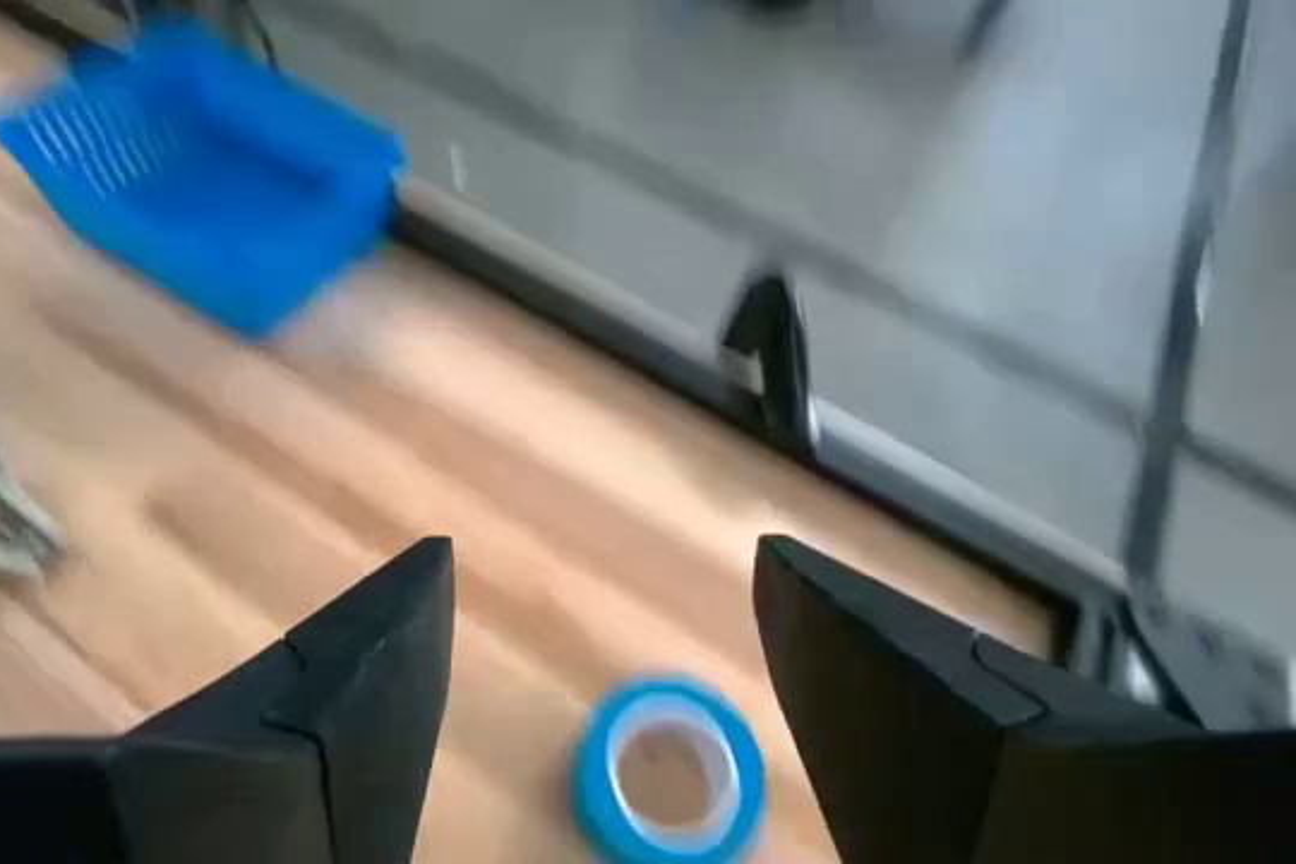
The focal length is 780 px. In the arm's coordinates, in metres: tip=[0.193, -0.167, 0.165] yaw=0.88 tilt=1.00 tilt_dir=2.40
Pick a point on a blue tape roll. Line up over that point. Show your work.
Blue tape roll: pixel (668, 771)
Spot straight below the gripper: (527, 815)
Offset right in the image ≈ 0.048 m
Offset up in the image ≈ 0.015 m
Image right, in the arm's axes = (cos(yaw), sin(yaw)) = (cos(0.88), sin(0.88)) = (0.637, 0.771)
Image up, in the arm's axes = (-sin(yaw), cos(yaw)) = (-0.771, 0.637)
Move = offset right × image right + offset up × image up = 0.048 × (0.637, 0.771) + 0.015 × (-0.771, 0.637) = (0.019, 0.047) m
New position = tip + move = (0.193, -0.167) + (0.019, 0.047) = (0.212, -0.120) m
Length of the move = √(0.019² + 0.047²) = 0.051 m
Lined up already (within 0.02 m)? 0.051 ≥ 0.02, so no
